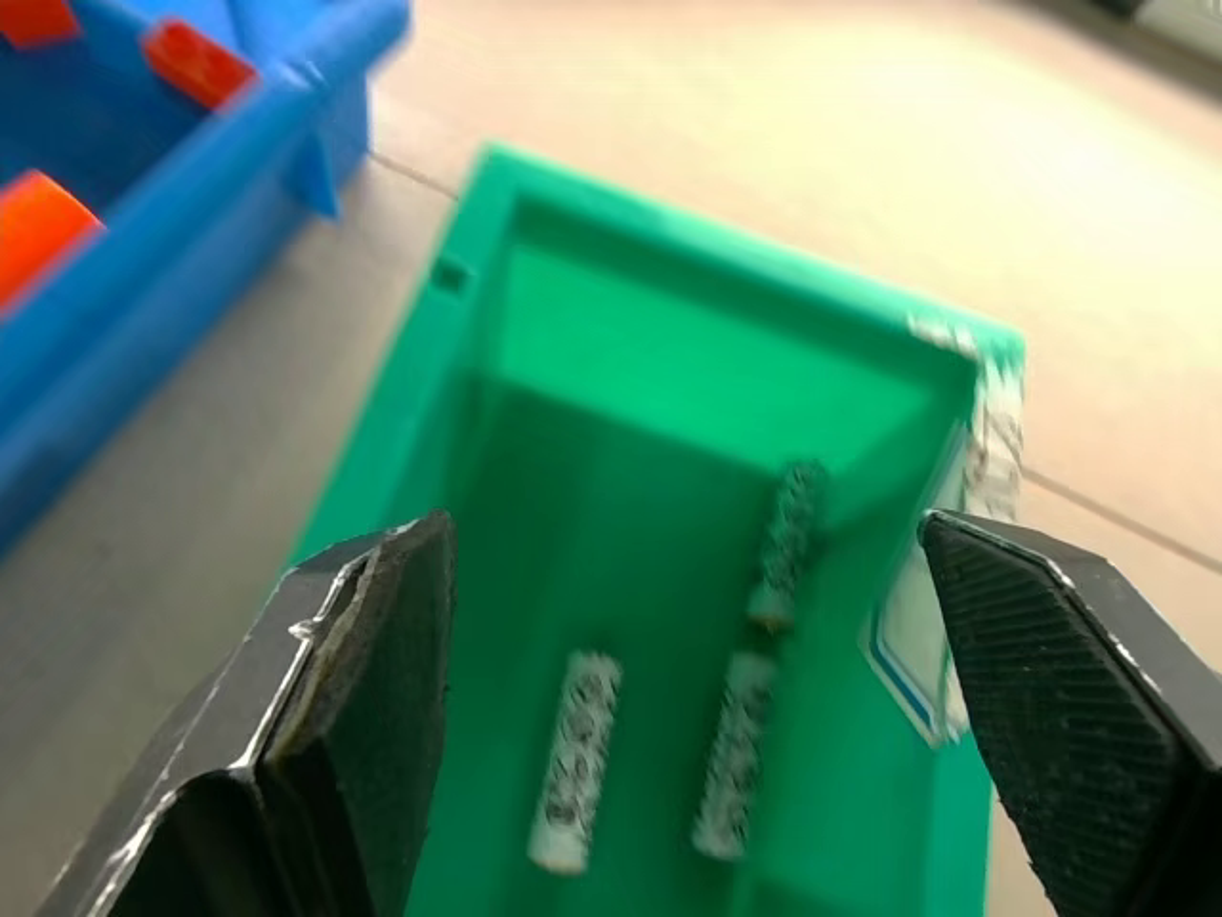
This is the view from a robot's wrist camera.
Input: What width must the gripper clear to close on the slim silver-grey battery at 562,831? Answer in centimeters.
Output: Around 1.2 cm
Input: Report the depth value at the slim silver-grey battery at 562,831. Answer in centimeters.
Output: Around 16.8 cm
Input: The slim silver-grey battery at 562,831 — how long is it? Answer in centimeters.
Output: Around 4.8 cm
